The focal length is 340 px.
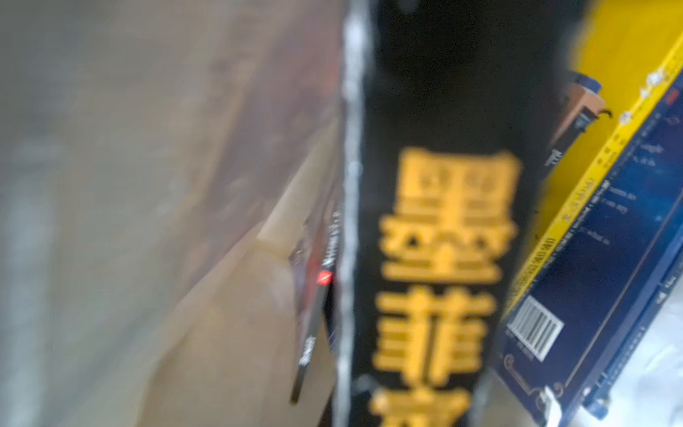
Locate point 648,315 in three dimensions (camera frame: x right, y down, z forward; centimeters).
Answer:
(13.3, 4.1, 14.0)

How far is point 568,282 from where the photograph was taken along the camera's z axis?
0.160 meters

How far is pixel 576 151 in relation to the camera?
0.499 feet

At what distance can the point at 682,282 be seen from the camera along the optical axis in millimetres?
142

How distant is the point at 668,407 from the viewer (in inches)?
5.49

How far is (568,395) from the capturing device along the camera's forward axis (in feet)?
0.507

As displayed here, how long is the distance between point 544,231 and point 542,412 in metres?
0.082

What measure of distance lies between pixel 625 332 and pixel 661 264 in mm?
31

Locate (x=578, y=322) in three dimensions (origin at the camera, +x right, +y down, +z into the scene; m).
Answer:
(0.112, 0.048, 0.155)

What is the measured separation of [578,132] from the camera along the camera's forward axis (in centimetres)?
15.1

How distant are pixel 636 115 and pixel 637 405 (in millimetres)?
121

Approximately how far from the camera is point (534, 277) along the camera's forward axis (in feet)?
0.553

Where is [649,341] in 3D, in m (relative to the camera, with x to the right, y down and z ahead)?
(0.140, 0.054, 0.147)

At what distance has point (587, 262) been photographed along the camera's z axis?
15.5 cm

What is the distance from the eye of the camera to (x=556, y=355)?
16.0cm
